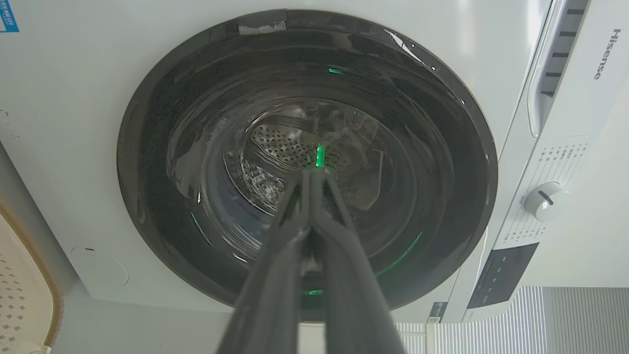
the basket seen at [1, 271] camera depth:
39.4 centimeters
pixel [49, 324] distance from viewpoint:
42.7 centimeters
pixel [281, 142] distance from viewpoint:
43.9 centimeters
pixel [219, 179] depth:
45.1 centimeters
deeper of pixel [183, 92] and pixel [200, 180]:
pixel [200, 180]
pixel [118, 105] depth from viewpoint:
39.5 centimeters
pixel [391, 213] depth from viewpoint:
47.3 centimeters
